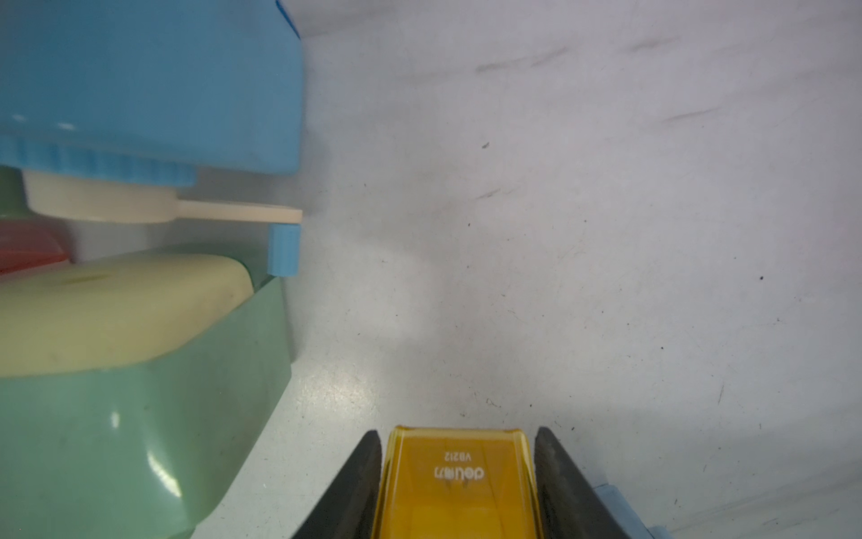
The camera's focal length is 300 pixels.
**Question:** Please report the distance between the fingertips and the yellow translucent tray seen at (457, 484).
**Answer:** approximately 0.9 inches

